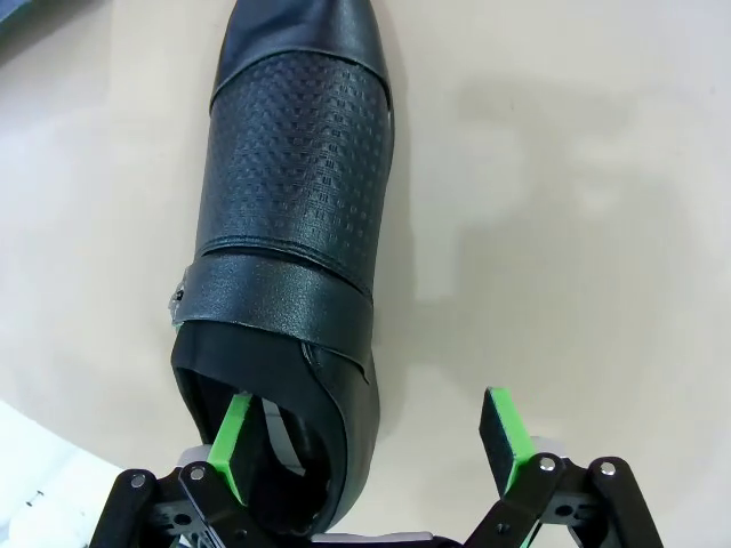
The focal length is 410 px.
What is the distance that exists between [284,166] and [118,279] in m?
0.19

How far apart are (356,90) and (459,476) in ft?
0.72

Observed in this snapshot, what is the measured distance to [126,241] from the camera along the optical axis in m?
0.24

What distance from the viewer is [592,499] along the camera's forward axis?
81mm

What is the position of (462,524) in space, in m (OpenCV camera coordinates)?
(0.067, 0.167, 0.246)

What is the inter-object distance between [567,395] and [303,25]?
0.704 feet

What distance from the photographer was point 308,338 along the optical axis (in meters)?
0.12

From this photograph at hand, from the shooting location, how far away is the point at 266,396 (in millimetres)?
121

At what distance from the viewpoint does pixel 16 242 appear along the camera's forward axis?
0.28 metres

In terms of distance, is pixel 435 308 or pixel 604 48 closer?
pixel 604 48

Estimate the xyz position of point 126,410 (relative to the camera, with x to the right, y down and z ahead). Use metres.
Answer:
(-0.202, 0.108, 0.298)

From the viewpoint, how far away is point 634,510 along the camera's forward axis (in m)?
0.07

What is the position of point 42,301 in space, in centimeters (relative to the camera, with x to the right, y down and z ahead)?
(-28.6, 1.7, 28.7)

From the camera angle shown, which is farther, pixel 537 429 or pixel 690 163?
pixel 537 429

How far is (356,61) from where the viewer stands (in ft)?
0.45

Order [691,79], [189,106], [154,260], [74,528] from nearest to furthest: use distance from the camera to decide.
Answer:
[691,79] → [189,106] → [154,260] → [74,528]

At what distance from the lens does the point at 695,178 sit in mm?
145

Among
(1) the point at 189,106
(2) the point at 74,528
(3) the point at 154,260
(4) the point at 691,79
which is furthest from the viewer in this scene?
(2) the point at 74,528

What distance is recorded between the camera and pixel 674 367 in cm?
17.5

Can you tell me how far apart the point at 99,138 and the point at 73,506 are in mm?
534

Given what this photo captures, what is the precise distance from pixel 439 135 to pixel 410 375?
0.401 ft

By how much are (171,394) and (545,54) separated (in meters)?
0.31

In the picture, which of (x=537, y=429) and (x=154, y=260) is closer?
(x=537, y=429)
